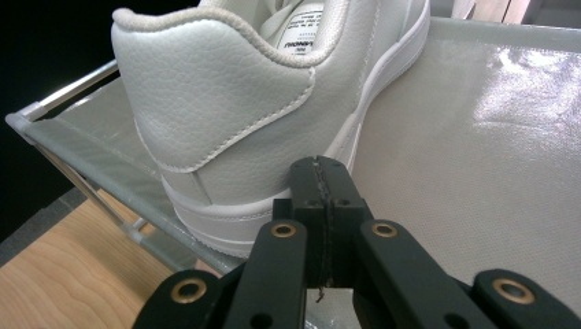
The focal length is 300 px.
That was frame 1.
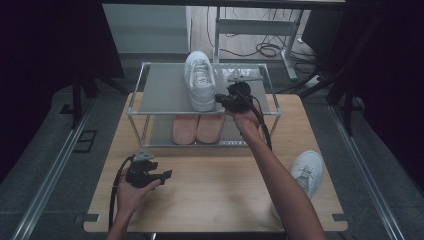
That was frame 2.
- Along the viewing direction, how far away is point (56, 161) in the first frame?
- About 11.0 inches from the camera.
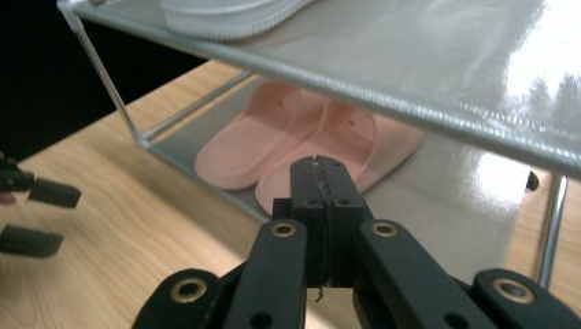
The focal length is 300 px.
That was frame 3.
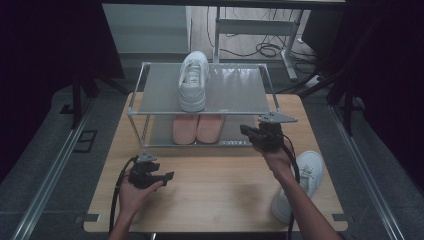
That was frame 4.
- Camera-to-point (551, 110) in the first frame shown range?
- Its depth is about 6.7 inches.
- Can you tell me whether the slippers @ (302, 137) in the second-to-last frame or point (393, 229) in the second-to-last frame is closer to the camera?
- It's point (393, 229) in the second-to-last frame.
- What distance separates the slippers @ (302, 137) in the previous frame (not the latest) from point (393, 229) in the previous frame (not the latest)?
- About 12.0 inches.
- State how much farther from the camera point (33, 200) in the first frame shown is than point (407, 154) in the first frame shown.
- Depth difference is 36.5 inches.
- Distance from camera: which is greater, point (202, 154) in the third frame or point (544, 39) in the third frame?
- Point (202, 154) in the third frame is deeper.
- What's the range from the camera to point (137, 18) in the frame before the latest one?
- Estimated at 10.0 inches.
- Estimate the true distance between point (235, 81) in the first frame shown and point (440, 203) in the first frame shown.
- About 4.7 inches, straight-line.
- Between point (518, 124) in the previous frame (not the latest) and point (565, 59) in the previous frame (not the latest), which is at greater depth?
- Point (565, 59) in the previous frame (not the latest), by depth.
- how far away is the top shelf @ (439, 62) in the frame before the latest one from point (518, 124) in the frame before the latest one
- I'd say 2.4 inches.
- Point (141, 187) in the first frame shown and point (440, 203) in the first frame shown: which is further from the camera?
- Point (141, 187) in the first frame shown, I'd say.
